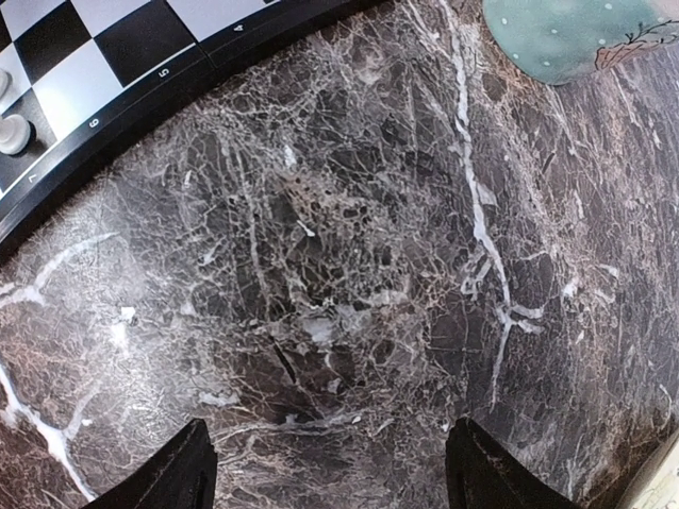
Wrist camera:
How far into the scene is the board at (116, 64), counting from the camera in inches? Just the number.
4.2
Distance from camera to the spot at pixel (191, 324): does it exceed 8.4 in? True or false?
false
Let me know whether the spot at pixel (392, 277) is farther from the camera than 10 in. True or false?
false
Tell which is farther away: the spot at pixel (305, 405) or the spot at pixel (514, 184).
spot at pixel (514, 184)
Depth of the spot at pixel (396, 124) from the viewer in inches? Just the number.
5.9
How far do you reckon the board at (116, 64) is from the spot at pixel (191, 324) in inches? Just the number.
4.1
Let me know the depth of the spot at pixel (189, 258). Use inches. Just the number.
5.1
